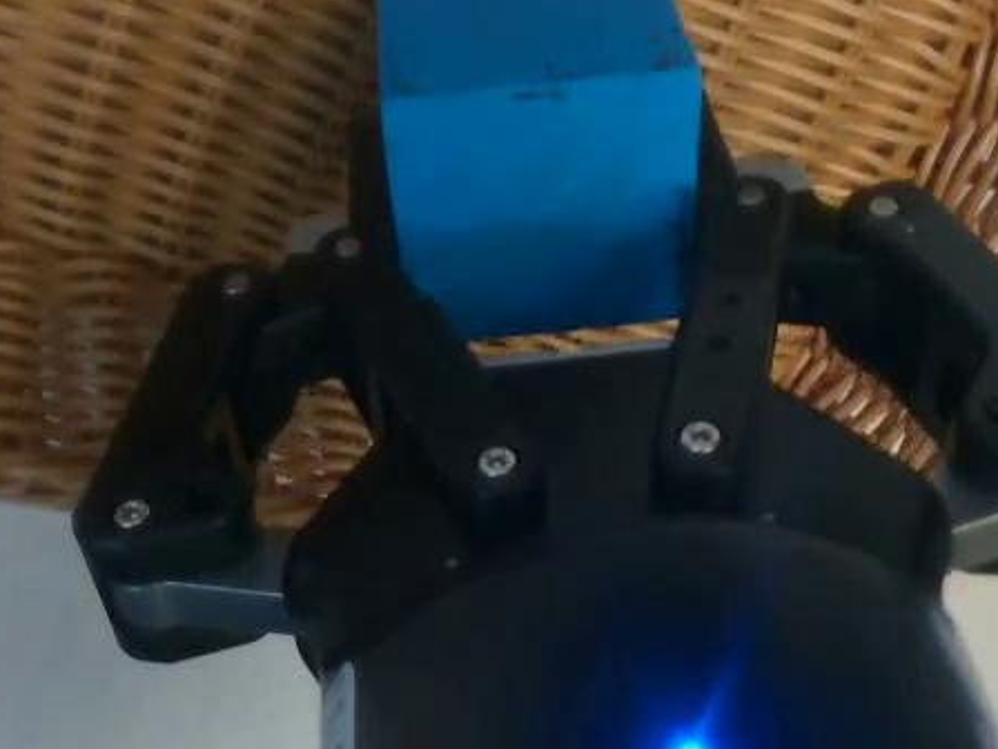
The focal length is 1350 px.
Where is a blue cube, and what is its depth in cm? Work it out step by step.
Pixel: (504, 119)
Edge pixels: (385, 159), (700, 125)
Span in pixels = √((700 - 385)² + (159 - 125)²) = 317 px
True span ≈ 4.3 cm
Depth = focal length × true span / span in pixels = 1350 × 4.3 / 317 = 18.3 cm
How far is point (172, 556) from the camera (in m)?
0.149
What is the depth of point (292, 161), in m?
0.296
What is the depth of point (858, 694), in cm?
10.7
